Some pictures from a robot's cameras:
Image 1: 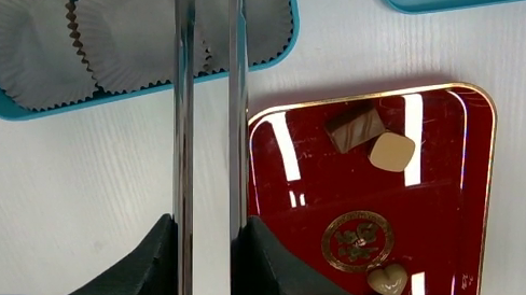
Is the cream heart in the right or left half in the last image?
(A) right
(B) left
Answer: A
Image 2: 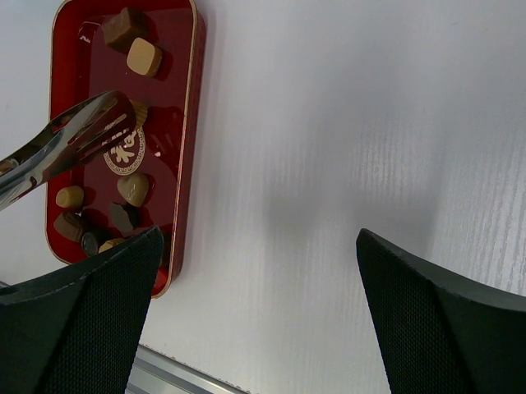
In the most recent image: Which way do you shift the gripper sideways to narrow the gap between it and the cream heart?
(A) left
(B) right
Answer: A
